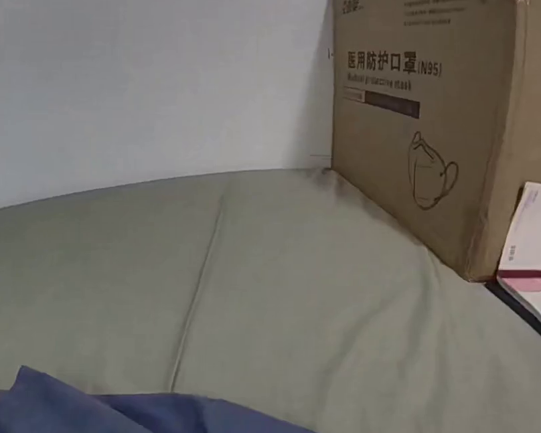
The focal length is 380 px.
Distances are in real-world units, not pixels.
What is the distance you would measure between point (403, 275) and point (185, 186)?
21.32 inches

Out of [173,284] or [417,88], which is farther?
[417,88]

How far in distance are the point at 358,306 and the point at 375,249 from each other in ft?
0.548

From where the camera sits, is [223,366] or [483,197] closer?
[223,366]

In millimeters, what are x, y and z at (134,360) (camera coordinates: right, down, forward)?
(-132, 136, 333)

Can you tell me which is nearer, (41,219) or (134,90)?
(41,219)

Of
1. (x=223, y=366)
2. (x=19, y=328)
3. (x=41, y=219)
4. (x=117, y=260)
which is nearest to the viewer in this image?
(x=223, y=366)

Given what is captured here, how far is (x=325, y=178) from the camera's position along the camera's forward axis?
3.066 ft

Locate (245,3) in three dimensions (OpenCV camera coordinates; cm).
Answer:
(-4.3, -52.4, 85.7)

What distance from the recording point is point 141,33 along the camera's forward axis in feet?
2.706

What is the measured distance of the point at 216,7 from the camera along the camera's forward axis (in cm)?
84.5

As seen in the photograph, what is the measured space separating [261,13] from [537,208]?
2.385 ft

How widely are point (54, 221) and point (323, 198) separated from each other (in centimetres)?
55.6

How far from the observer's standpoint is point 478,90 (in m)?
0.477

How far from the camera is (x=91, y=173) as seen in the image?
0.907 meters

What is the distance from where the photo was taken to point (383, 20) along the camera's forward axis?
698 mm

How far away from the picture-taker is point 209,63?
891 mm

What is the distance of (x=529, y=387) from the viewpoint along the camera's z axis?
12.36 inches

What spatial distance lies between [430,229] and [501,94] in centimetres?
25.5

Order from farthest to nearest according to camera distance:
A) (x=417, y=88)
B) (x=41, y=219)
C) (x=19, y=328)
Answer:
(x=41, y=219) → (x=417, y=88) → (x=19, y=328)

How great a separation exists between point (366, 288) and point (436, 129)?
11.76 inches

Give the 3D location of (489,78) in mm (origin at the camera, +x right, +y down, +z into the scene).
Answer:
(291, -202, 453)

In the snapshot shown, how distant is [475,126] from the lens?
49.4cm
